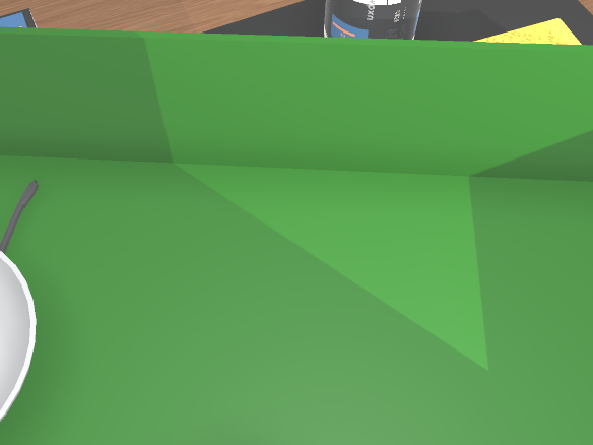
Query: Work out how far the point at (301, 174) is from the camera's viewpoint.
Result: 46.7 cm
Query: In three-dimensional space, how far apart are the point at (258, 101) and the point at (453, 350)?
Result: 19.0 cm
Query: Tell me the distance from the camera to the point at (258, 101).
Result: 41.2 cm
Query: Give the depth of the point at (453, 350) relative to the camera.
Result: 40.2 cm
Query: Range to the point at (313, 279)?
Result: 42.4 cm
